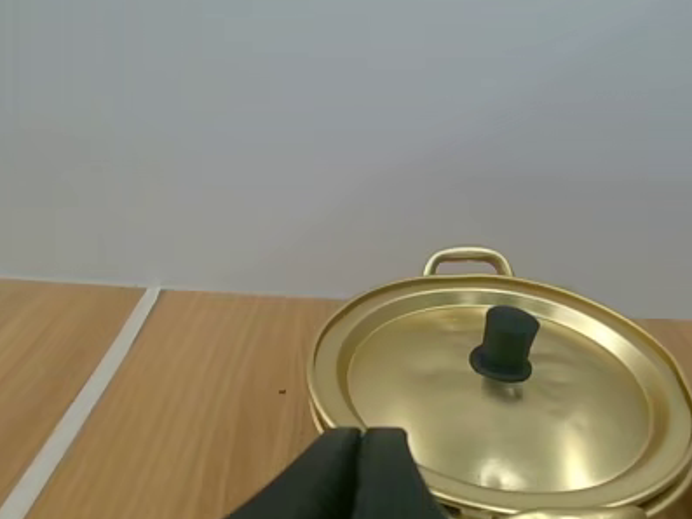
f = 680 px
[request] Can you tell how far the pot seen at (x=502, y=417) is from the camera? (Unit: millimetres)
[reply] 260
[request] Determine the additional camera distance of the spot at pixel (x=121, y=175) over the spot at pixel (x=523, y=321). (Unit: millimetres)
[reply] 199
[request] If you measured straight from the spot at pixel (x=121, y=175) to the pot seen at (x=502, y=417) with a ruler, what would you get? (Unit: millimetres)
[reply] 324
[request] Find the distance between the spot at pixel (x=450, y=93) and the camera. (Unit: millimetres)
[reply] 436
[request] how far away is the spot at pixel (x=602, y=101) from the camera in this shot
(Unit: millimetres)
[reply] 430
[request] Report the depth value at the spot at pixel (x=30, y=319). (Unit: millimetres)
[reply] 465
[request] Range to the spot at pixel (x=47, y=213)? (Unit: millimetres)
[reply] 492
